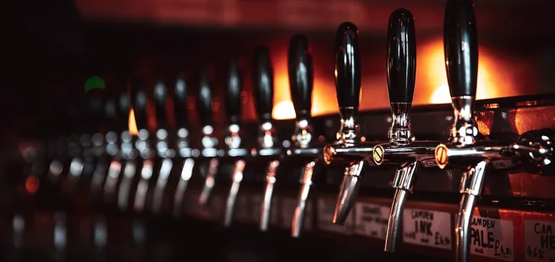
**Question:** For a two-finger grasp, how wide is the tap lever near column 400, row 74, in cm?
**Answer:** 3.1 cm

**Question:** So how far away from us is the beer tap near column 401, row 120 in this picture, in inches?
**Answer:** 42.7 in

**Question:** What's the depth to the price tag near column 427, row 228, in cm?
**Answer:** 120.1 cm

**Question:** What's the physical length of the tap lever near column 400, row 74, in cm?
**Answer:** 15.3 cm

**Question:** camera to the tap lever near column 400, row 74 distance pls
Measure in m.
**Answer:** 1.062 m

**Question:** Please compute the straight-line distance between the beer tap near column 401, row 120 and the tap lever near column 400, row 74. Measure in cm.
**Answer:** 5.6 cm

